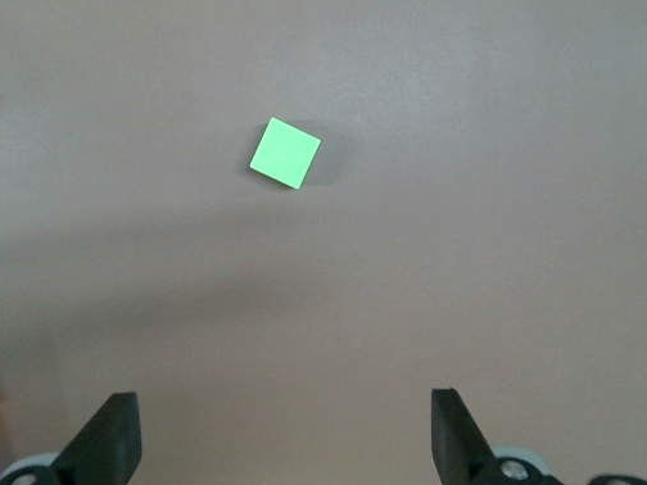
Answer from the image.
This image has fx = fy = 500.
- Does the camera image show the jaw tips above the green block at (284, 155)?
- No.
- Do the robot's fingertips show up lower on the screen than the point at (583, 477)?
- No.
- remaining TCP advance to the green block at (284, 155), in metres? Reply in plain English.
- The fingertips would come level with the green block at (284, 155) after a forward move of 0.399 m.
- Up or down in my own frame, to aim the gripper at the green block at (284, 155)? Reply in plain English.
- In the tool frame, the vertical direction toward the green block at (284, 155) is up.
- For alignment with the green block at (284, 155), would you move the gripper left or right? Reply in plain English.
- For alignment with the green block at (284, 155), the direction of travel is left.
